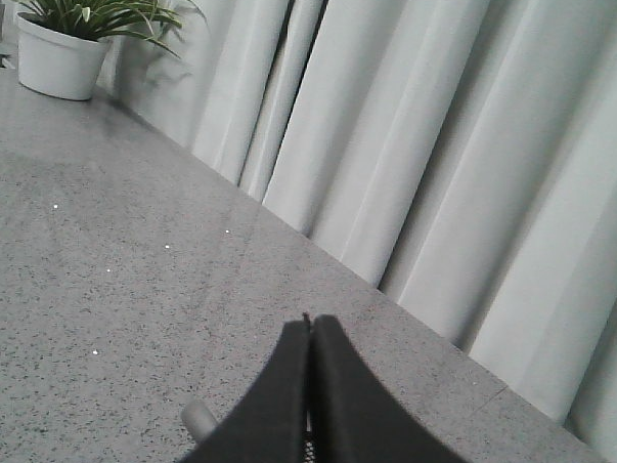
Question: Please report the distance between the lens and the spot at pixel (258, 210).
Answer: 0.849 m.

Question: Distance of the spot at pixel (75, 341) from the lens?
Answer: 0.433 m.

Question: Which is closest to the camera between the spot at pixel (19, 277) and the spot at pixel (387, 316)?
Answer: The spot at pixel (19, 277).

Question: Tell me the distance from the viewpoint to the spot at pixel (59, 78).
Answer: 0.997 m.

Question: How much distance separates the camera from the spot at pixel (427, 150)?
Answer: 0.683 m.

